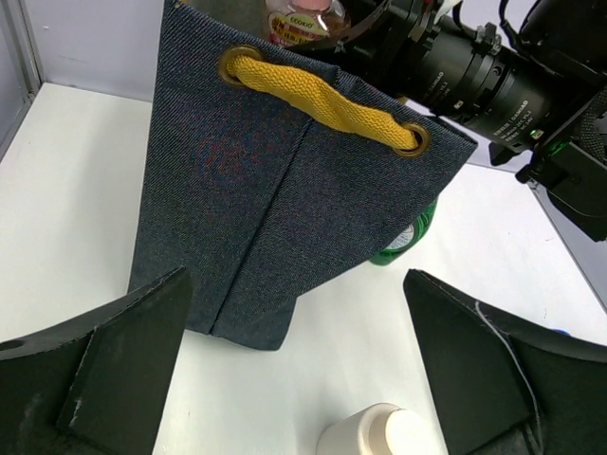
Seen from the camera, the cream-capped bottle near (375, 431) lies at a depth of 33.5 centimetres.
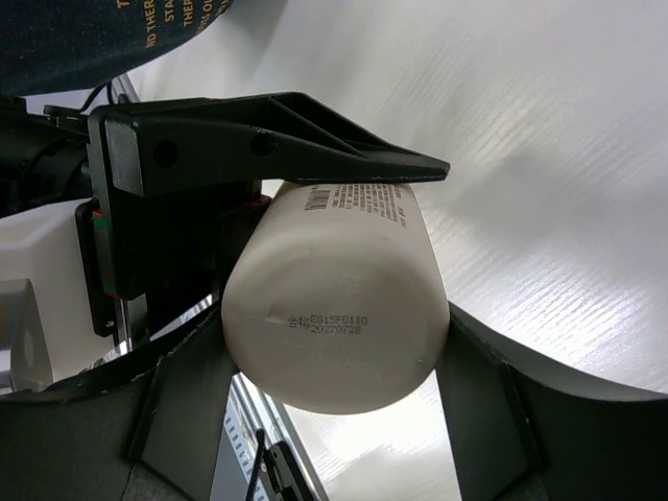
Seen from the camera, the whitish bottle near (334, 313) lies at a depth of 10.9 centimetres.
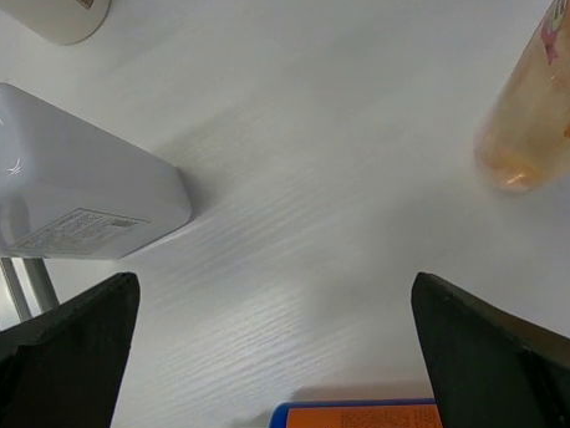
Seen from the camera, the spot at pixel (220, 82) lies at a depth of 34.0 centimetres.
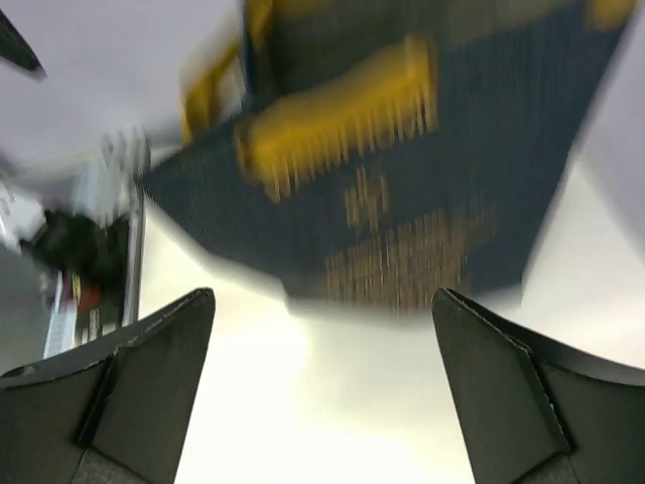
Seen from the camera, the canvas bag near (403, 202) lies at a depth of 32.2 centimetres.
